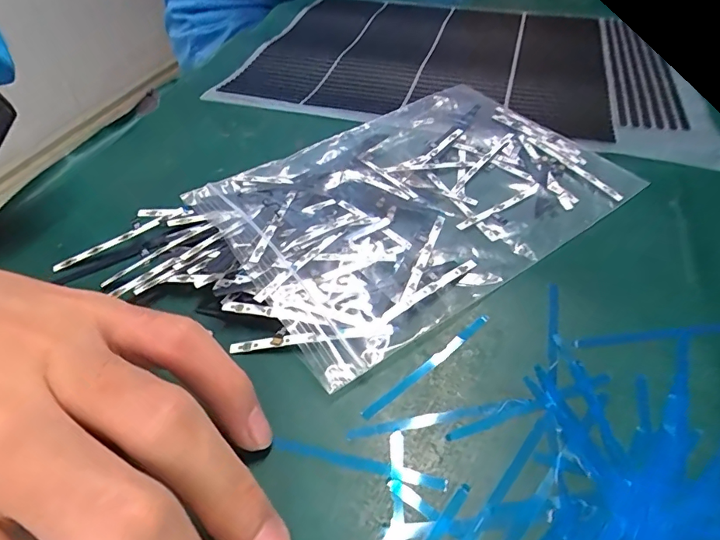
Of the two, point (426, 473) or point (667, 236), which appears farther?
point (667, 236)

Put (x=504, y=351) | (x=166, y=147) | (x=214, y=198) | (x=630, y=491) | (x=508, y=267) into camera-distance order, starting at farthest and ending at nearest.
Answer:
(x=166, y=147) → (x=214, y=198) → (x=508, y=267) → (x=504, y=351) → (x=630, y=491)

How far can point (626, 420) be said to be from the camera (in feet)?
0.480

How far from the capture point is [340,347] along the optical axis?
16.2 centimetres

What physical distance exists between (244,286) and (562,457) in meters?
0.123

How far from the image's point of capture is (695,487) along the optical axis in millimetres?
132

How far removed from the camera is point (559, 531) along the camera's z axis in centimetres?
12.6

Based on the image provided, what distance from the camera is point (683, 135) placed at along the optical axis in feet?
0.859

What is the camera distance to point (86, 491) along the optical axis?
86 millimetres

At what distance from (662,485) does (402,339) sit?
3.46 inches

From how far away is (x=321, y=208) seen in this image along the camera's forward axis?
211mm

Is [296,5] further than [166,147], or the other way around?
[296,5]

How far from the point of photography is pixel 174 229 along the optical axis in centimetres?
20.3

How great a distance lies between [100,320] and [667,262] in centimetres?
21.8

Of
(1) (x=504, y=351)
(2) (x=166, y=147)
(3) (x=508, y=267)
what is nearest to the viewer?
(1) (x=504, y=351)

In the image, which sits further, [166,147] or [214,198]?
[166,147]

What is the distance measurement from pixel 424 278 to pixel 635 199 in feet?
0.403

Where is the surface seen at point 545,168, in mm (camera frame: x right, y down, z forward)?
(98, -54, 242)

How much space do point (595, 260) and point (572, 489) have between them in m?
0.104

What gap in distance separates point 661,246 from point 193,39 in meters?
0.716

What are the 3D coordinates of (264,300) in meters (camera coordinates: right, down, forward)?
(-0.036, 0.012, 0.173)

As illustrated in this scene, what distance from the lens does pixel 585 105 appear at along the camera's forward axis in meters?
0.372

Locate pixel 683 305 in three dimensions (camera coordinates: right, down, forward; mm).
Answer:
(127, 14, 181)
